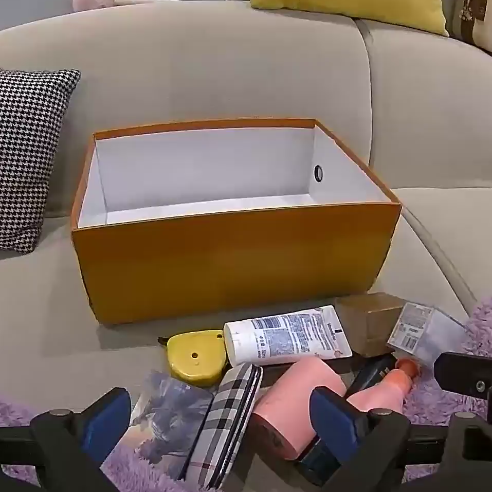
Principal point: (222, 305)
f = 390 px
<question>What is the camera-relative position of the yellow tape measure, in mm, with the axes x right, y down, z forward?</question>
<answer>(-21, 46, 325)</answer>
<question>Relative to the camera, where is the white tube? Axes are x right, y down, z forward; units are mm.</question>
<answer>(51, 30, 322)</answer>
